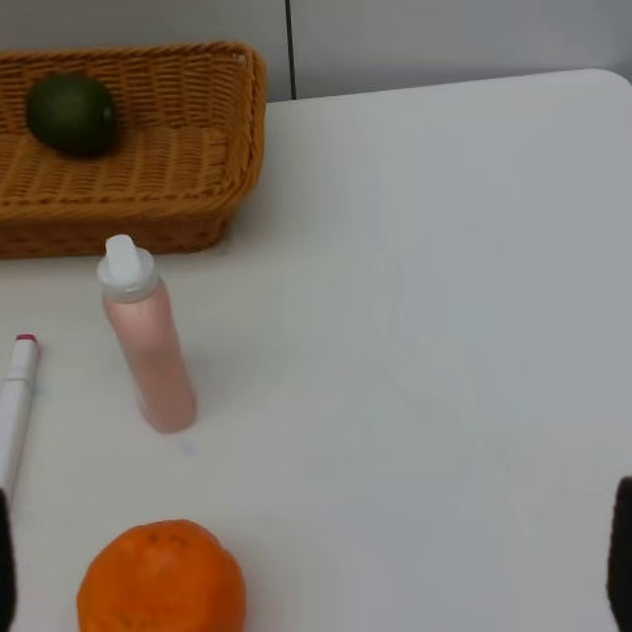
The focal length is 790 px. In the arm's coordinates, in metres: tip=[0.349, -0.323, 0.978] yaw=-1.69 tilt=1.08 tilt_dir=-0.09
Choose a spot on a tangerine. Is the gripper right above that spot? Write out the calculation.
Tangerine: at (161, 577)
Spot straight below the gripper: below the picture
Offset right in the picture ≈ -0.072 m
Offset up in the picture ≈ 0.079 m
Picture right, in the arm's axes = (cos(yaw), sin(yaw)) = (cos(-1.69), sin(-1.69)) = (-0.119, -0.993)
Picture up, in the arm's axes = (-sin(yaw), cos(yaw)) = (0.993, -0.119)
Move = offset right × picture right + offset up × picture up = -0.072 × (-0.119, -0.993) + 0.079 × (0.993, -0.119) = (0.087, 0.062) m
New position = tip + move = (0.349, -0.323) + (0.087, 0.062) = (0.436, -0.261) m
Length of the move = √(0.087² + 0.062²) = 0.107 m
Lined up (within 0.02 m)? 0.107 ≥ 0.02, so no
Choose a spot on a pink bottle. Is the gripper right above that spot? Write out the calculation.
Pink bottle: at (145, 345)
Spot straight below the gripper: below the picture
Offset right in the picture ≈ -0.083 m
Offset up in the picture ≈ 0.179 m
Picture right, in the arm's axes = (cos(yaw), sin(yaw)) = (cos(-1.69), sin(-1.69)) = (-0.119, -0.993)
Picture up, in the arm's axes = (-sin(yaw), cos(yaw)) = (0.993, -0.119)
Move = offset right × picture right + offset up × picture up = -0.083 × (-0.119, -0.993) + 0.179 × (0.993, -0.119) = (0.188, 0.061) m
New position = tip + move = (0.349, -0.323) + (0.188, 0.061) = (0.537, -0.262) m
Length of the move = √(0.188² + 0.061²) = 0.198 m
Lined up (within 0.02 m)? 0.198 ≥ 0.02, so no
